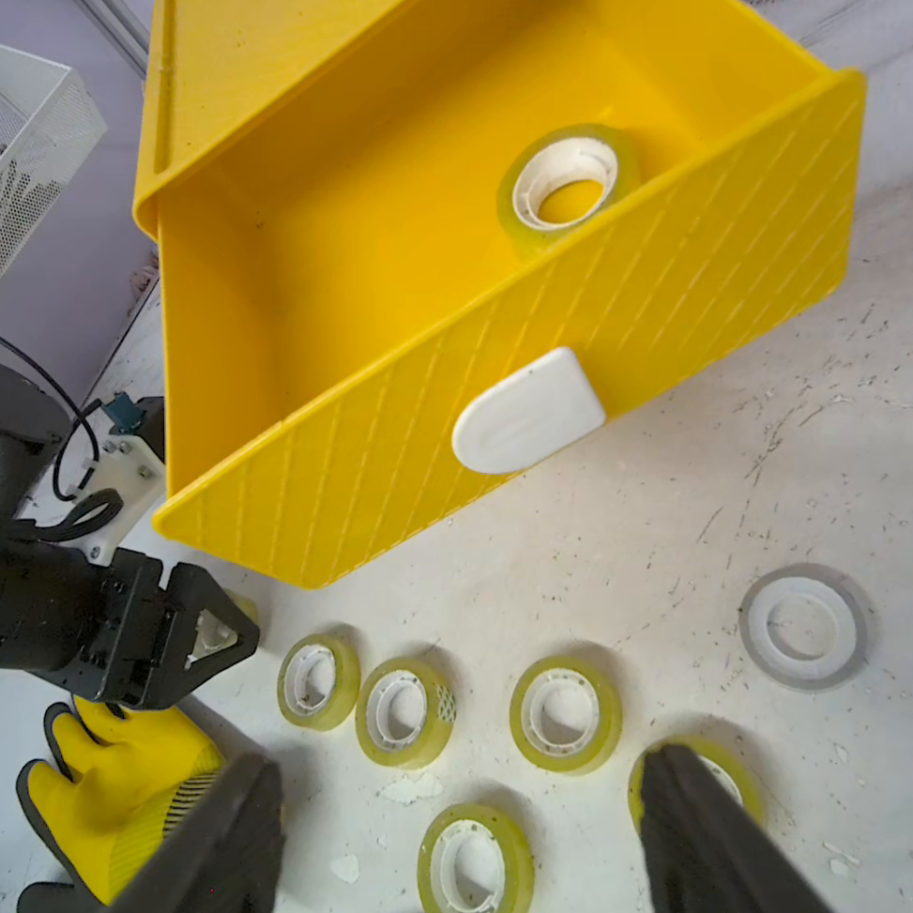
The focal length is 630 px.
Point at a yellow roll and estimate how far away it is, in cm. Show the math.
Location: (475, 898)
Opposite edges: (418, 875), (534, 875)
Span in pixels = 534 - 418 = 116 px
Physical span ~ 5.1 cm
Depth = focal length * physical span / span in pixels = 630 * 5.1 / 116 = 27.7 cm
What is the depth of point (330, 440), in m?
0.154
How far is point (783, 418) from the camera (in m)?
0.314
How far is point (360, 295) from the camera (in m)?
0.254
